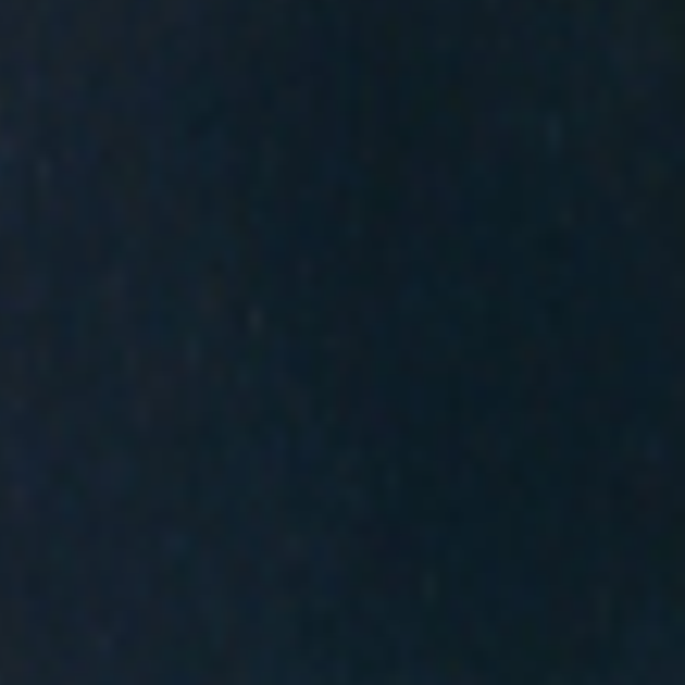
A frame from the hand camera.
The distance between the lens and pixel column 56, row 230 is 12 cm.
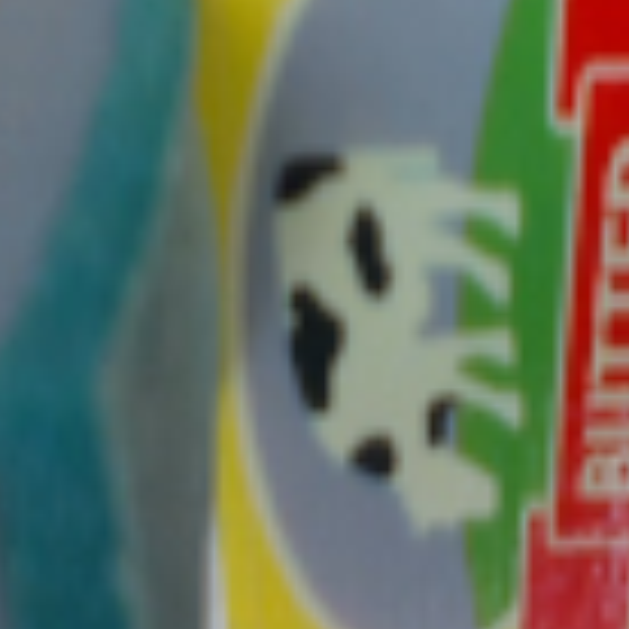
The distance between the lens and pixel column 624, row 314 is 9 cm.
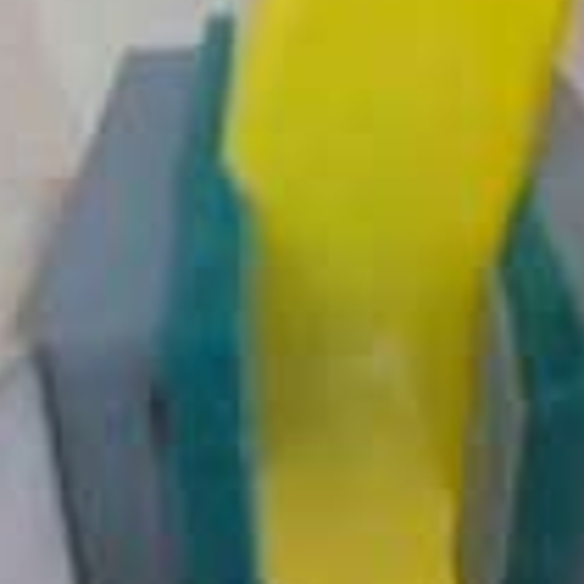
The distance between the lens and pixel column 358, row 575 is 6 cm.
